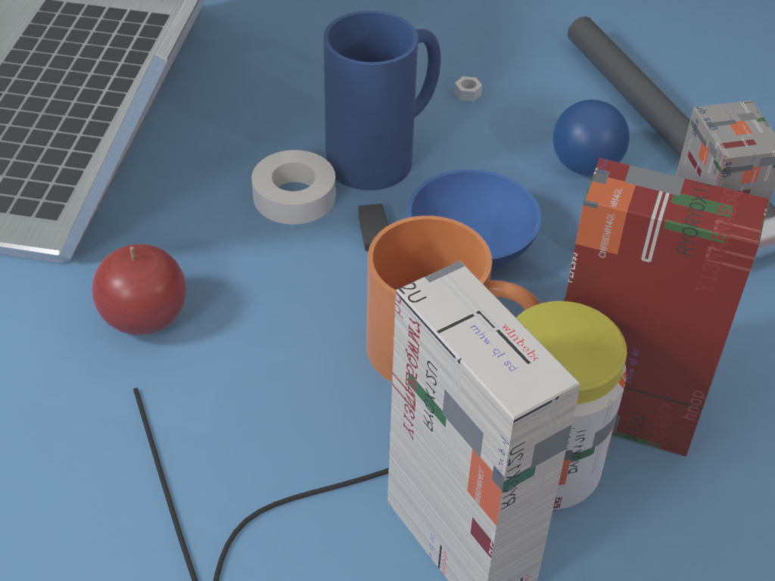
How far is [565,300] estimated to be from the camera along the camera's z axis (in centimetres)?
66.7

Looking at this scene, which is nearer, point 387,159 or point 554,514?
point 554,514

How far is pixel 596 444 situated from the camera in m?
0.653

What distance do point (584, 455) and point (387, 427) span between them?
0.135 metres

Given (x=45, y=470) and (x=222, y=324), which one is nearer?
(x=45, y=470)

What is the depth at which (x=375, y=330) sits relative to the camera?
74.1 centimetres

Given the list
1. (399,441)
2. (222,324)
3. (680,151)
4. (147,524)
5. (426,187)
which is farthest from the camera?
(680,151)

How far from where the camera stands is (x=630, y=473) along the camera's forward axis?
28.12 inches

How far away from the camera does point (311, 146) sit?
920mm

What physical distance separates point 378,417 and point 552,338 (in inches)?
5.88

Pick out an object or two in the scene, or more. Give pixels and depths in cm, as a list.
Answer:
- nut [468, 88]: 95.9 cm

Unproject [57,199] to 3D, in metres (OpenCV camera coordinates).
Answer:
(-0.236, -0.065, 0.853)

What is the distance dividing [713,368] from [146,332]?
0.351 m

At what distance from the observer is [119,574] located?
660 mm

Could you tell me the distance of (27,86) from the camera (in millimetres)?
943

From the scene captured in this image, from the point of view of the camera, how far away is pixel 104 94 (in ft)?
3.078

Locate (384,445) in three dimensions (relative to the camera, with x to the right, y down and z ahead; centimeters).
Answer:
(-0.2, 9.5, 72.4)

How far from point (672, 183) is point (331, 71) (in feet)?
0.957
